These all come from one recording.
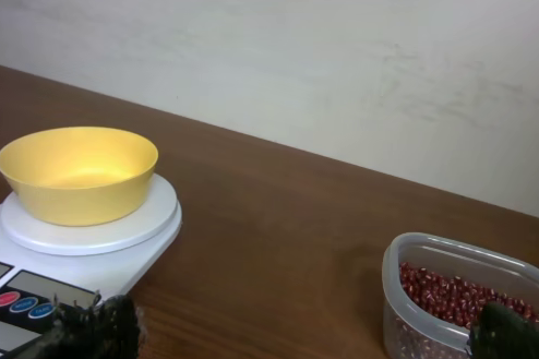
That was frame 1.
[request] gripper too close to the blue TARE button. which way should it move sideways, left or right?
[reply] right
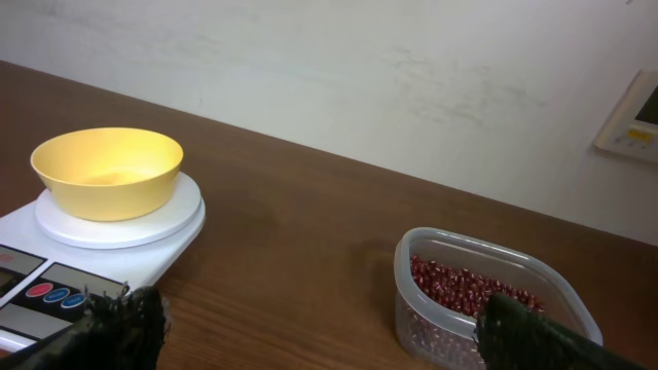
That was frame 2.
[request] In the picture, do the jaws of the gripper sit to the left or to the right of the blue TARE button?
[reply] right
